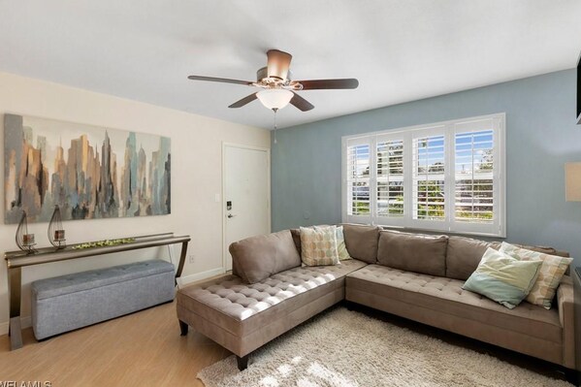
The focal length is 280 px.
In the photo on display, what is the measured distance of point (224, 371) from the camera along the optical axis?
6.62 ft

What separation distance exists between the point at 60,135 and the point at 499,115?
4580 mm

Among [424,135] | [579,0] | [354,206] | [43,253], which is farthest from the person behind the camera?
[354,206]

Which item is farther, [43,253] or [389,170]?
[389,170]

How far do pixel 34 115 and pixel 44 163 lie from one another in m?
0.47

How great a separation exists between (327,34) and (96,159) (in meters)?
2.81

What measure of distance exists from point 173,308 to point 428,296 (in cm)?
267

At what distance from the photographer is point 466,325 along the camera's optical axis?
2.17m

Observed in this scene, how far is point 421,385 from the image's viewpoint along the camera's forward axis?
1.83 meters

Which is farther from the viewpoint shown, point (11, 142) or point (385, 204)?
point (385, 204)

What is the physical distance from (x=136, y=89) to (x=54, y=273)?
6.86ft

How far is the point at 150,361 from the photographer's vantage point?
2.19 m

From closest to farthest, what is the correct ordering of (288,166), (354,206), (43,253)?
1. (43,253)
2. (354,206)
3. (288,166)

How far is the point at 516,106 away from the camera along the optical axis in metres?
2.79

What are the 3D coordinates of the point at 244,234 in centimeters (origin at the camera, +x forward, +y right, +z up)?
(474, -77, -69)

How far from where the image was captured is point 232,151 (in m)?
4.52

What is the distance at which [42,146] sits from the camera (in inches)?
110

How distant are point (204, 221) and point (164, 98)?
1774 mm

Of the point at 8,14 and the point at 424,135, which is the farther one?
the point at 424,135

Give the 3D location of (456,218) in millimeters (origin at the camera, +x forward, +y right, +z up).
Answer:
(3187, 1927, -291)

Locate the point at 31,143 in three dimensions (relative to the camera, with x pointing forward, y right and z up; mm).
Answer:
(2742, -2520, 493)

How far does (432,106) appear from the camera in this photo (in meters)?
3.34

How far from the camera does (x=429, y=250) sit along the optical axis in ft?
9.55
